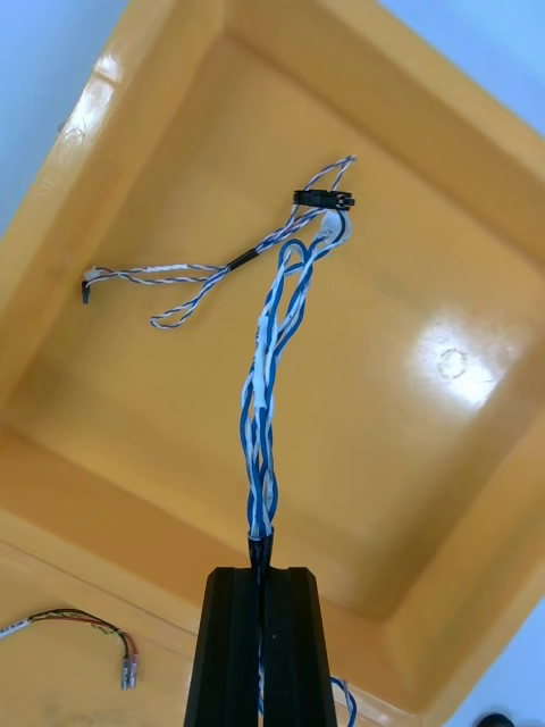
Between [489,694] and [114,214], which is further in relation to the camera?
[489,694]

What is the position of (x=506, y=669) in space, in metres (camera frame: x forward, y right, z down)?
(0.338, 0.186, 0.234)

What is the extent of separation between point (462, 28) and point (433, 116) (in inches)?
3.09

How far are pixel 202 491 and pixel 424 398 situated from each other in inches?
6.23

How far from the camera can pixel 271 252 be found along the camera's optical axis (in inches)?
10.62

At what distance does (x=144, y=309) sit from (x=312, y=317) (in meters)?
0.103

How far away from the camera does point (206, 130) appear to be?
0.834ft

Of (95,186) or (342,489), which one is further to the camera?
(342,489)

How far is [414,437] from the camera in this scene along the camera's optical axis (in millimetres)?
300

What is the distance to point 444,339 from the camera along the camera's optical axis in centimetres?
28.9

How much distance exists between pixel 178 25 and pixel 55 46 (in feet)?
0.289

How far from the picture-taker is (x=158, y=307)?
10.63 inches

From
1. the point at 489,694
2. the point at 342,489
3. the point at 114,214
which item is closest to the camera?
the point at 114,214

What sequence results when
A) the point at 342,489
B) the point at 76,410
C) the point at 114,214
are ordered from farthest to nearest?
the point at 342,489 > the point at 76,410 > the point at 114,214

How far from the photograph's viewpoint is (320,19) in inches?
7.95

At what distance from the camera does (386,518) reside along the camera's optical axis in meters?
0.310

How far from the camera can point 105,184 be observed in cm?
23.1

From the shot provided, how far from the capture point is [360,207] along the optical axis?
26.9 cm

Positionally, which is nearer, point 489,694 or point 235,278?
point 235,278

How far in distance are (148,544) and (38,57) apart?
280mm

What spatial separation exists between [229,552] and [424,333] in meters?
0.192

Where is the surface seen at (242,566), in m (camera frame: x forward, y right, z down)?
(0.293, -0.013, 0.133)

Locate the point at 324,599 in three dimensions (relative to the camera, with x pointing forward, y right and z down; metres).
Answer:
(0.316, 0.044, 0.168)
